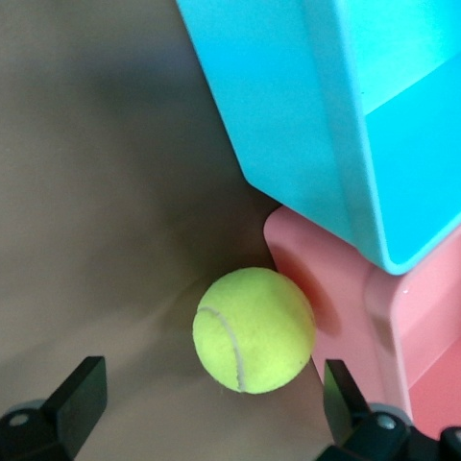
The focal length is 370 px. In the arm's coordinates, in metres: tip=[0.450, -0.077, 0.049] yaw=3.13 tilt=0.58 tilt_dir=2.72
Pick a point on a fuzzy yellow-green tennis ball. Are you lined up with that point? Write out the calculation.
Fuzzy yellow-green tennis ball: at (254, 324)
Spot straight below the gripper: (171, 310)
Offset right in the image ~ 0.024 m
Offset up in the image ~ 0.010 m (measured parallel to the ground, though from here the point appears below the landing spot)
Image right, in the arm's axes = (cos(yaw), sin(yaw)) = (cos(3.13), sin(3.13)) = (-1.000, 0.012)
Image up, in the arm's axes = (-sin(yaw), cos(yaw)) = (-0.012, -1.000)
Move = offset right * image right + offset up * image up = 0.024 * (-1.000, 0.012) + 0.010 * (-0.012, -1.000) = (-0.024, -0.010) m
Target = tip + move = (0.450, -0.077) + (-0.024, -0.010) = (0.426, -0.087) m
Length of the move = sqrt((-0.024)**2 + (-0.010)**2) = 0.026 m
Lined up (within 0.02 m)? 0.026 >= 0.02, so no
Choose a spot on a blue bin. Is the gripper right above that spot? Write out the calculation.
Blue bin: at (379, 115)
Spot straight below the gripper: (171, 310)
Offset right in the image ~ 0.153 m
Offset up in the image ~ 0.102 m
Image right, in the arm's axes = (cos(yaw), sin(yaw)) = (cos(3.13), sin(3.13)) = (-1.000, 0.012)
Image up, in the arm's axes = (-sin(yaw), cos(yaw)) = (-0.012, -1.000)
Move = offset right * image right + offset up * image up = 0.153 * (-1.000, 0.012) + 0.102 * (-0.012, -1.000) = (-0.154, -0.100) m
Target = tip + move = (0.450, -0.077) + (-0.154, -0.100) = (0.296, -0.177) m
Length of the move = sqrt((-0.154)**2 + (-0.100)**2) = 0.184 m
Lined up (within 0.02 m)? 0.184 >= 0.02, so no
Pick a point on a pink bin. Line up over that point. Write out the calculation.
Pink bin: at (442, 341)
Spot straight below the gripper: (171, 310)
Offset right in the image ~ 0.321 m
Offset up in the image ~ -0.149 m
Image right, in the arm's axes = (cos(yaw), sin(yaw)) = (cos(3.13), sin(3.13)) = (-1.000, 0.012)
Image up, in the arm's axes = (-sin(yaw), cos(yaw)) = (-0.012, -1.000)
Move = offset right * image right + offset up * image up = 0.321 * (-1.000, 0.012) + (-0.149) * (-0.012, -1.000) = (-0.319, 0.153) m
Target = tip + move = (0.450, -0.077) + (-0.319, 0.153) = (0.131, 0.076) m
Length of the move = sqrt((-0.319)**2 + 0.153**2) = 0.354 m
Already lined up (within 0.02 m)? 0.354 >= 0.02, so no
